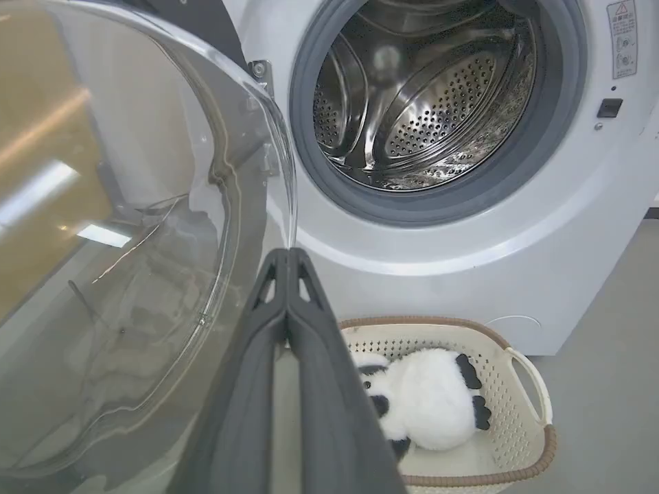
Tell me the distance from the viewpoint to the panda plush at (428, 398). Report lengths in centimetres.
50.7cm
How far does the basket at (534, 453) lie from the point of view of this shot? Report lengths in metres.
0.435m
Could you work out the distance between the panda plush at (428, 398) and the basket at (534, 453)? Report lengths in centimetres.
13.7cm
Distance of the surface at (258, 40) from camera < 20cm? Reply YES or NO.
NO
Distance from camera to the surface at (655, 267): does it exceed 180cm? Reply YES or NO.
NO
